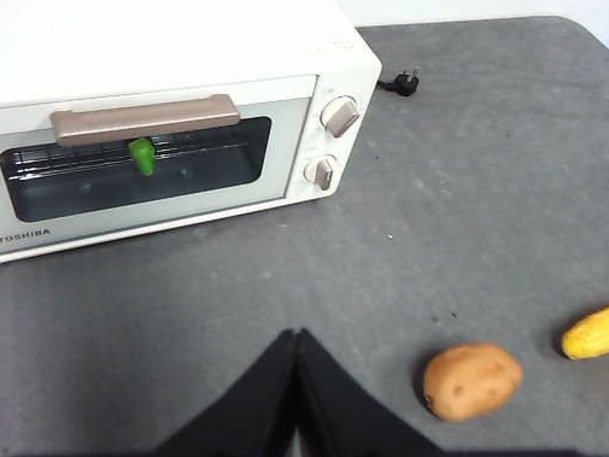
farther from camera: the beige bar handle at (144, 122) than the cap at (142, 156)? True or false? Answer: false
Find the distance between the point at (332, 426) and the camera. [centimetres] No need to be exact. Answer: about 8 cm
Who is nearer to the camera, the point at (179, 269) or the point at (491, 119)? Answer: the point at (179, 269)
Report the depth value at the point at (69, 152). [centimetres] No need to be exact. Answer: about 43 cm
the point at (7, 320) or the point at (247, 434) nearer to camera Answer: the point at (247, 434)
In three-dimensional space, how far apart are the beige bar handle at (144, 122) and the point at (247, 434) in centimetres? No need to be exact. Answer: about 35 cm
